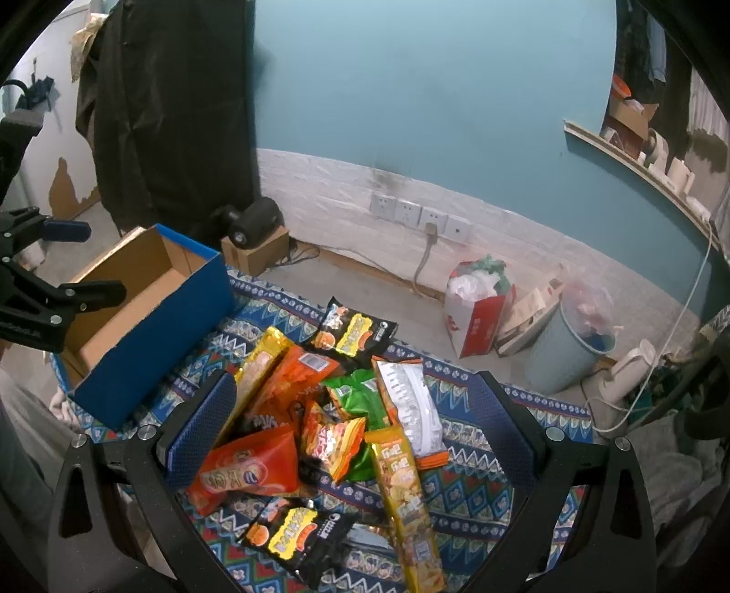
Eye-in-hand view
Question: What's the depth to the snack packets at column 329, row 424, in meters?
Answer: 0.282

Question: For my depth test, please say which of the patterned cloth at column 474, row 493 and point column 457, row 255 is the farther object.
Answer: point column 457, row 255

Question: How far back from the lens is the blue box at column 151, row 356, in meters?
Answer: 0.305

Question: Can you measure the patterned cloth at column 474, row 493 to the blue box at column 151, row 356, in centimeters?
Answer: 46.4

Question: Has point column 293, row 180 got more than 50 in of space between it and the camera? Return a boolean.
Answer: False

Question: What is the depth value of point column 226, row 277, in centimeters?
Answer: 40.9

